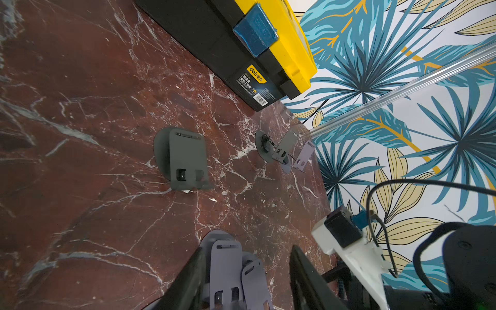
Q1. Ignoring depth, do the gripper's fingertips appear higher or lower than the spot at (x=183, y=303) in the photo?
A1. Higher.

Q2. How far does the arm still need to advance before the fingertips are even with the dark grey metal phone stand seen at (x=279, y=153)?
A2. Roughly 325 mm.

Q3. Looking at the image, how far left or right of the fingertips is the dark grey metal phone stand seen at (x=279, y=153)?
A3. Right: 81 mm.

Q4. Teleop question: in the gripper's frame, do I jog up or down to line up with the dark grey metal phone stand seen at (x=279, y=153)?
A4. Down.

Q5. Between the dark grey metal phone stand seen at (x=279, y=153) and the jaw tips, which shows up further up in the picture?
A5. The dark grey metal phone stand seen at (x=279, y=153).

